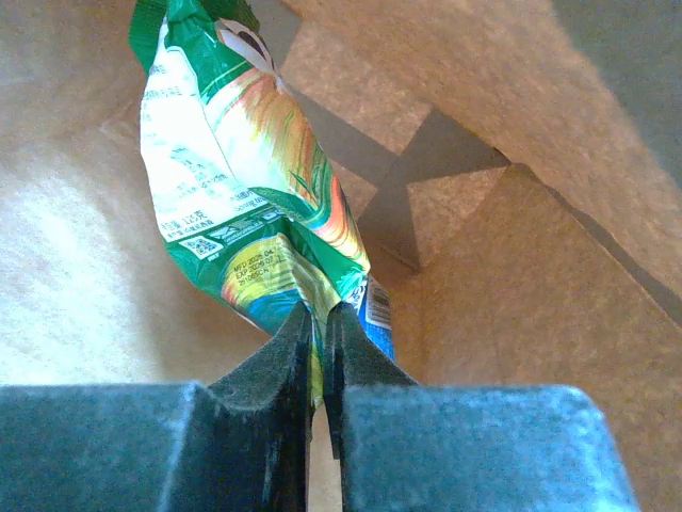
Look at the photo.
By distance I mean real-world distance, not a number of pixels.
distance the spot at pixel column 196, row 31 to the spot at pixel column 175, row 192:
2 inches
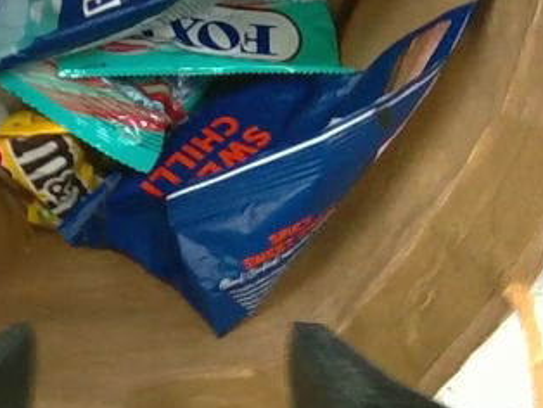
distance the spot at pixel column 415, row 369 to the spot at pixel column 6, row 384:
4 inches
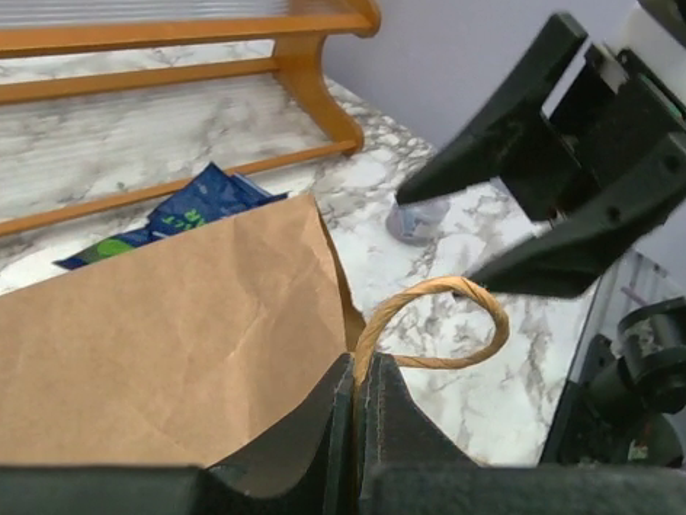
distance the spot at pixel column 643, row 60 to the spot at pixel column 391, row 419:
10 inches
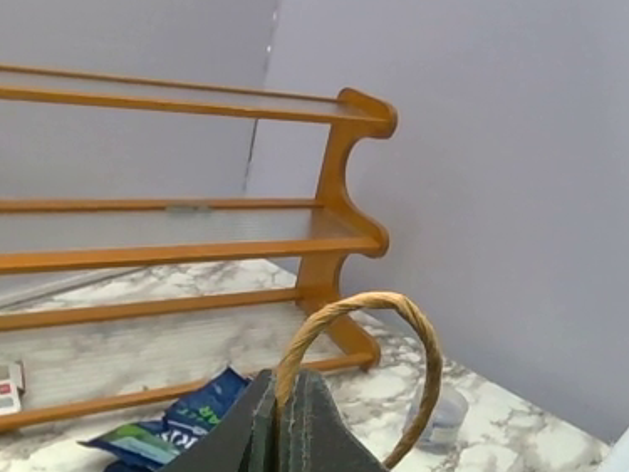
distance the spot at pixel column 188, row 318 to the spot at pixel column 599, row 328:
20 inches
